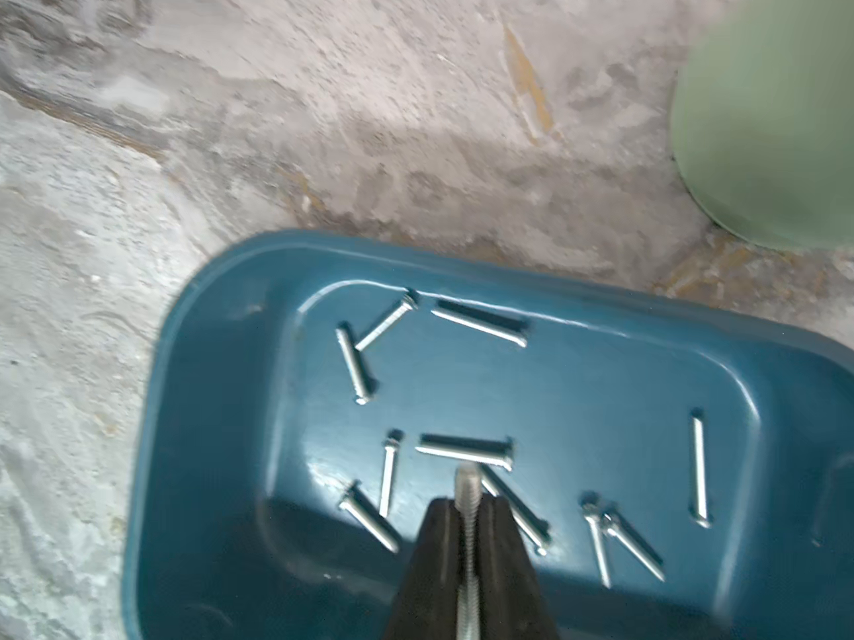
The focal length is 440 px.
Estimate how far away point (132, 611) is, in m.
0.15
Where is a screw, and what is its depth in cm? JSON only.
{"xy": [407, 303], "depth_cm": 20.2}
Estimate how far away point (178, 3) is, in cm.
21.5
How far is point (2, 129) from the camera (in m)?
0.22
